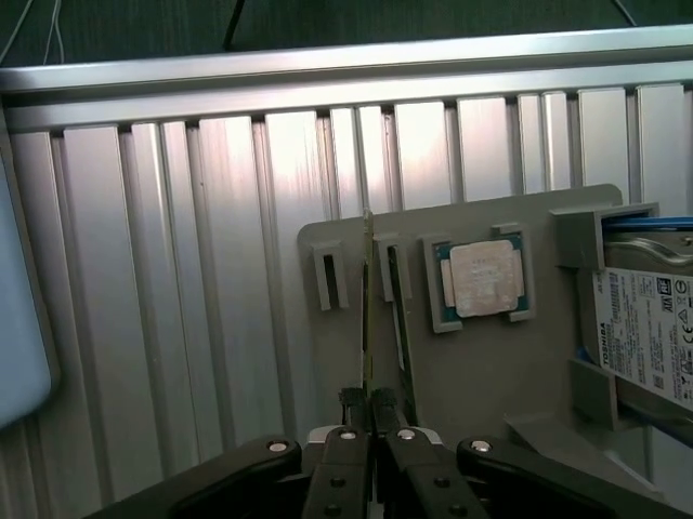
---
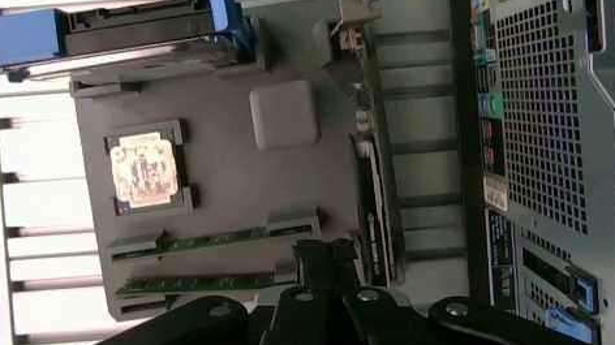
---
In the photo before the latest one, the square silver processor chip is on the right.
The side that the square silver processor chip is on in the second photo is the left.
